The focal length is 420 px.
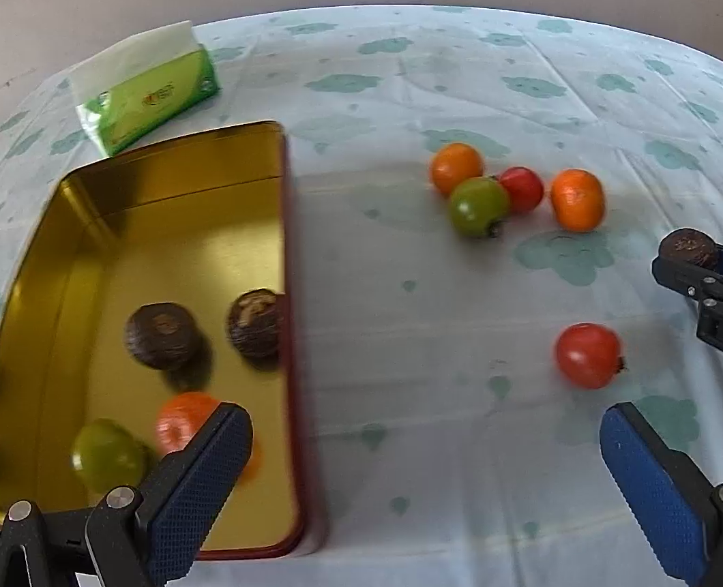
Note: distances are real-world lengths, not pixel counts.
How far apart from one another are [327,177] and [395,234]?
0.071 meters

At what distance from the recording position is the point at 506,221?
25.1cm

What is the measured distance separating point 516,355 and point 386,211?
121mm

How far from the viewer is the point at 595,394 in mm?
182

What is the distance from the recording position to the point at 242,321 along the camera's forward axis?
195 millimetres

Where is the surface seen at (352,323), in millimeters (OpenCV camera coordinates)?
(-5, 15, 217)

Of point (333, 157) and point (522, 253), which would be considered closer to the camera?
point (522, 253)

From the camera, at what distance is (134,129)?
1.075 ft

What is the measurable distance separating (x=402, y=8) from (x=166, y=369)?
0.553 m

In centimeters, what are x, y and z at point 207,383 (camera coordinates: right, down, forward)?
(-8.0, 4.5, 20.2)

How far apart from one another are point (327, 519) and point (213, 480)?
0.308 feet

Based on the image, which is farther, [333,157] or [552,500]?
[333,157]

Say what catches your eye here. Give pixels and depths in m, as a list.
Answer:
- lone red fruit (588, 356): 0.170 m
- green tissue pack (146, 92): 0.315 m
- gold-lined red tin (89, 204): 0.263 m

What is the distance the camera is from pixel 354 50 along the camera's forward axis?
0.410 meters

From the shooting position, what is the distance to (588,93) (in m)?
0.351

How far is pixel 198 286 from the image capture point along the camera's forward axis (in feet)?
0.777

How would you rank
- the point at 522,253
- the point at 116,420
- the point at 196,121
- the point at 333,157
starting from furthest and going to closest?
the point at 196,121 > the point at 333,157 > the point at 522,253 > the point at 116,420

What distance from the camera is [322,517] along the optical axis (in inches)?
6.42
